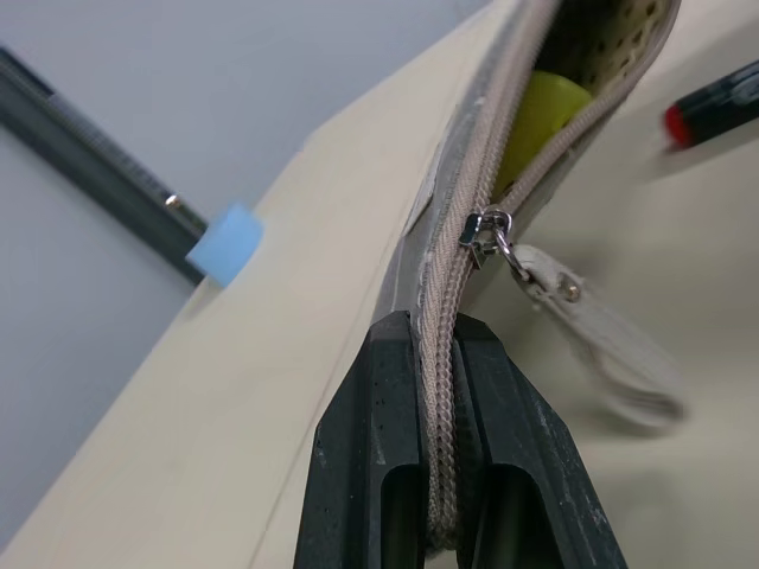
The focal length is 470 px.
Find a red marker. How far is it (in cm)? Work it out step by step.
Position in the image: (712, 104)
Edges: (703, 86), (725, 132)
Span in pixels = sqrt((725 - 703)^2 + (132 - 86)^2) = 51 px
Actual span: about 2.1 cm
Distance = focal length * actual span / span in pixels = 470 * 2.1 / 51 = 19.4 cm
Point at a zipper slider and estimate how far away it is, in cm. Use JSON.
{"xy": [483, 229], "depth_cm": 8.3}
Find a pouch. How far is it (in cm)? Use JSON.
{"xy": [445, 272], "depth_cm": 8.0}
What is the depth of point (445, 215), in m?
0.085
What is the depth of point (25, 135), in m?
0.717
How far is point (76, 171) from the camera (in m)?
0.739
